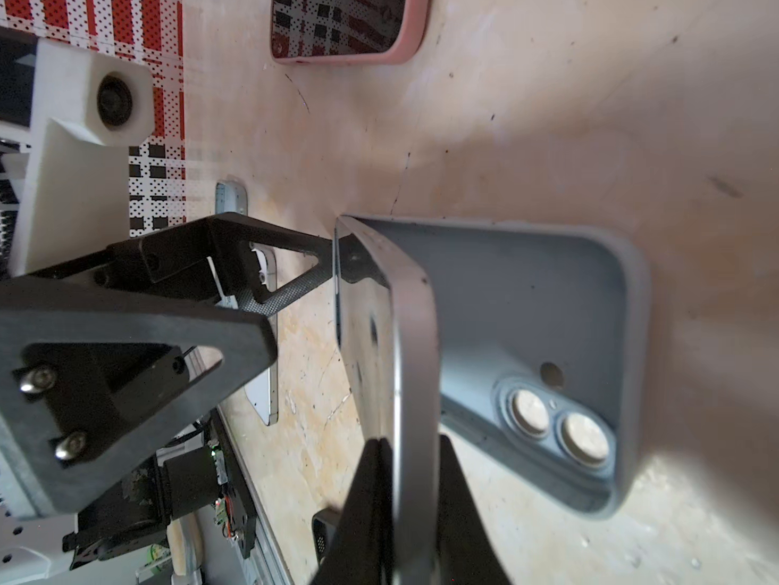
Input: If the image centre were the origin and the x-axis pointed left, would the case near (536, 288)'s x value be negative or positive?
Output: negative
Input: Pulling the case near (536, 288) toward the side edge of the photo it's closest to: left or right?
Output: right
